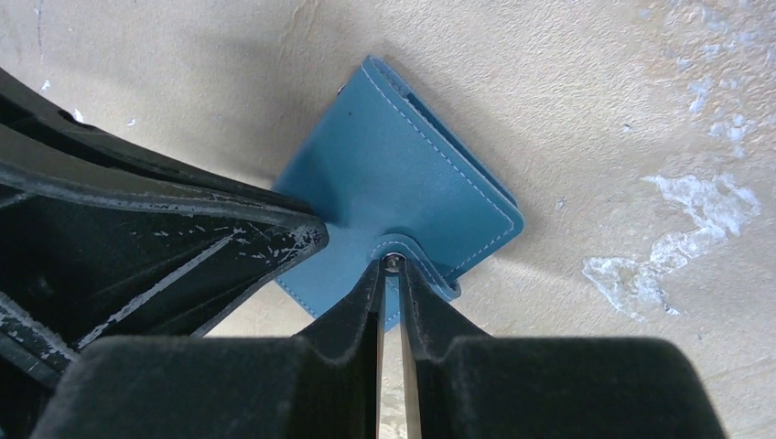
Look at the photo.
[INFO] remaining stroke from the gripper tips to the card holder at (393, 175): 0.8 in
